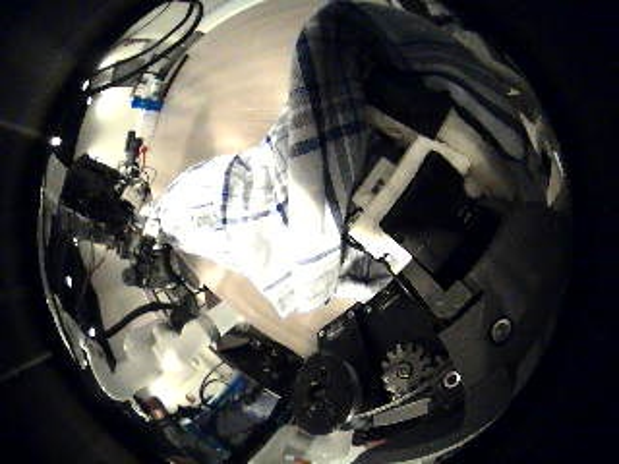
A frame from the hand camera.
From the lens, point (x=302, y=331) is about 25.4cm away.
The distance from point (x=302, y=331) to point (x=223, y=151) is 39.6cm.
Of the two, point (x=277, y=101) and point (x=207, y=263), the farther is point (x=207, y=263).
